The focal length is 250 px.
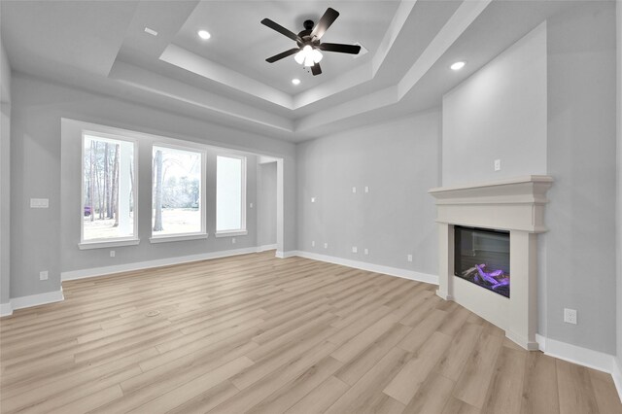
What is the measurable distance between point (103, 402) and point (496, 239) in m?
3.79

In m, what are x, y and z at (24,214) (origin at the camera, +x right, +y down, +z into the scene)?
(-3.68, 0.09, 3.23)

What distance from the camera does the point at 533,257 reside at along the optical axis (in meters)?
2.31

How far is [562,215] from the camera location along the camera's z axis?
217cm

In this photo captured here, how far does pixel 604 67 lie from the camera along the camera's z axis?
2000mm

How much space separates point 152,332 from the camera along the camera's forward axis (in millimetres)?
2520

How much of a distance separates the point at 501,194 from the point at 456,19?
5.99 feet

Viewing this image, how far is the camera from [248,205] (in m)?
7.17

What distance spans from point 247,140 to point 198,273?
297 centimetres

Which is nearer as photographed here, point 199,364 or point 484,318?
point 199,364

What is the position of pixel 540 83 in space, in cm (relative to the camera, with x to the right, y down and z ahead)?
(209, -113, 229)

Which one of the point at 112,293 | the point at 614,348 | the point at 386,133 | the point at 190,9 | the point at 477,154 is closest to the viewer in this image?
the point at 614,348

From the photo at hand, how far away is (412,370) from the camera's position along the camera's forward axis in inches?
76.3

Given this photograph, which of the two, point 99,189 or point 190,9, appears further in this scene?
point 99,189

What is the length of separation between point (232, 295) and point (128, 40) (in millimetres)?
3510

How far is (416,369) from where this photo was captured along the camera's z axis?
195 cm

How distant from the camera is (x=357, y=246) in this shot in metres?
5.40

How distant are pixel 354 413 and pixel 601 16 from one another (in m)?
3.51

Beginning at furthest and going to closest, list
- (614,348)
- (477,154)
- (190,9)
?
(477,154) > (190,9) > (614,348)

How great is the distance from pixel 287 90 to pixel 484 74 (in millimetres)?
3307

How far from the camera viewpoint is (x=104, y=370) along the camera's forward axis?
1.93m

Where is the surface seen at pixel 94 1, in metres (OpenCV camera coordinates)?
(-1.81, -1.72, 2.11)
